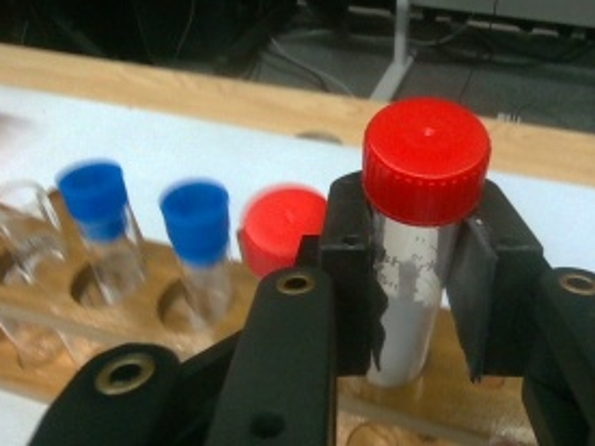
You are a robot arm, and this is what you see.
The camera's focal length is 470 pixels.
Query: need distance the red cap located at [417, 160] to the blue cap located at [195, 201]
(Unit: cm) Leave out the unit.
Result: 7
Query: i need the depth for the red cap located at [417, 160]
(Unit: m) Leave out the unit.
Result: 0.07
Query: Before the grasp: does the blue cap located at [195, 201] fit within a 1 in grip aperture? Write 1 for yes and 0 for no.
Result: 1
